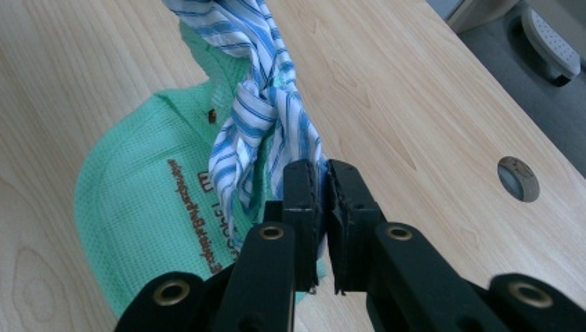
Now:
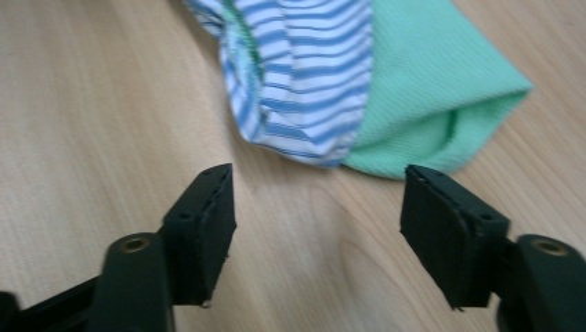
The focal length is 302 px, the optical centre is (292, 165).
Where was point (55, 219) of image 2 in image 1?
out of view
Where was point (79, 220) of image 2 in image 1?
out of view
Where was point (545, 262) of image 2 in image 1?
on the gripper
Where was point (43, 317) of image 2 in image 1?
on the gripper
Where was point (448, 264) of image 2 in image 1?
on the gripper
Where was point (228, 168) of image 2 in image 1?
on the gripper
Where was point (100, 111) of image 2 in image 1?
out of view
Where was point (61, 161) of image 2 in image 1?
out of view
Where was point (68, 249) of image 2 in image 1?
out of view
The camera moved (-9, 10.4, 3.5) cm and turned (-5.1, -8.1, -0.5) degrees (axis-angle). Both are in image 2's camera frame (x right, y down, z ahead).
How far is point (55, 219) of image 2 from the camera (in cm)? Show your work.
Same point in image 1: out of view, so can't triangulate
Depth ≈ 12.2 cm
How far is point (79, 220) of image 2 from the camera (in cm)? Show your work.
Same point in image 1: out of view, so can't triangulate
Depth ≈ 12.3 cm
